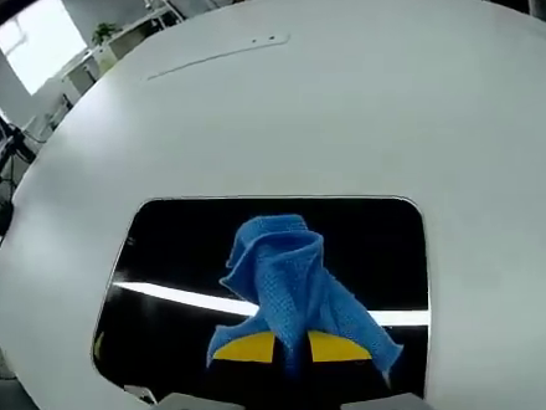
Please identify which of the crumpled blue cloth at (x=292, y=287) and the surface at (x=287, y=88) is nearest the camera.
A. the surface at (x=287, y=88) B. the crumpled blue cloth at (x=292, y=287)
B
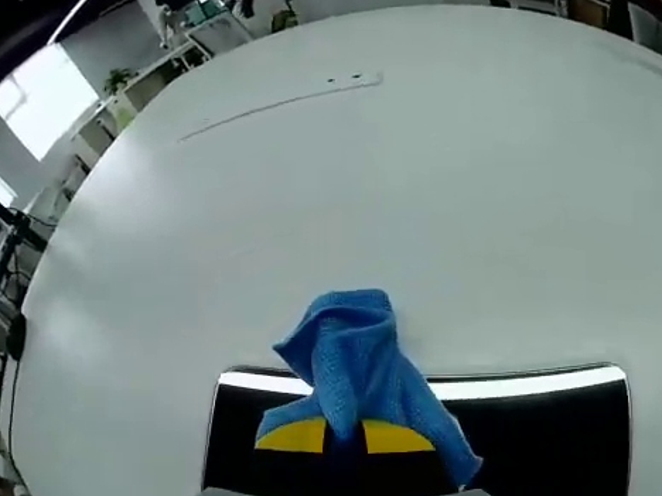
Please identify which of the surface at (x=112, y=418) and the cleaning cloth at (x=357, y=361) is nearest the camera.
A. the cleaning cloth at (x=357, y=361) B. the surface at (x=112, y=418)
A
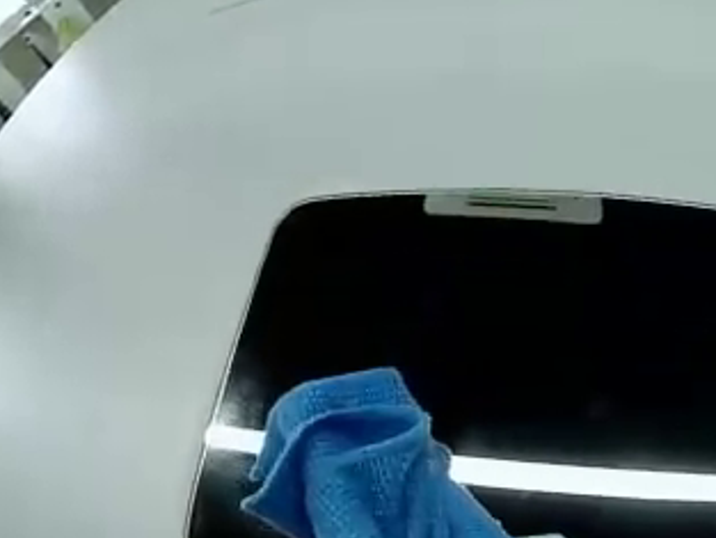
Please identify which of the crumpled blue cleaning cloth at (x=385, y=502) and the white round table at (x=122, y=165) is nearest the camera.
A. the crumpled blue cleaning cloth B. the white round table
A
